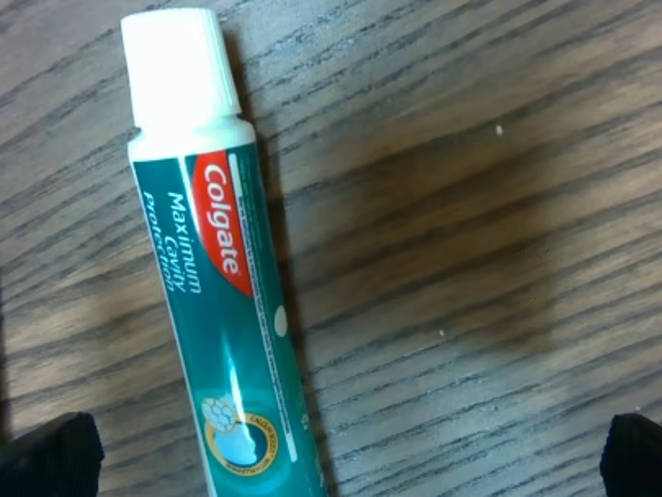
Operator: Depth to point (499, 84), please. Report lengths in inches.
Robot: About 4.0 in.
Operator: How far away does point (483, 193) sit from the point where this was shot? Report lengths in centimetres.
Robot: About 10.6 cm.
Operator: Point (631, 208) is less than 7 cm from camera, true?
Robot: No.
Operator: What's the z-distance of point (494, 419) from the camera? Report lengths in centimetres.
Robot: About 11.8 cm.
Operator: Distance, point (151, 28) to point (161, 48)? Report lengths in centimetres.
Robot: About 0.3 cm.
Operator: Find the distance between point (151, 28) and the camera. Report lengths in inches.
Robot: About 3.3 in.
